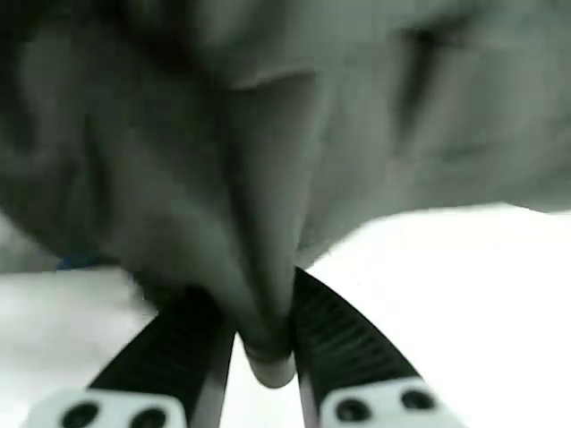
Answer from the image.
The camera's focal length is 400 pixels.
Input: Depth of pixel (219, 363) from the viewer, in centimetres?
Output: It's about 9.4 cm away.
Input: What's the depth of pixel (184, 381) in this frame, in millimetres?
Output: 82 mm, roughly.
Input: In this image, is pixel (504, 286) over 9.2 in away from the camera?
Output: no
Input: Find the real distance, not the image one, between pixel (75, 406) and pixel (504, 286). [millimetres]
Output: Roughly 169 mm in a straight line.
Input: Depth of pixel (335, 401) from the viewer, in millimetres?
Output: 74 mm from the camera.
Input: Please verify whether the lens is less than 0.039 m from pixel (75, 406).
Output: no
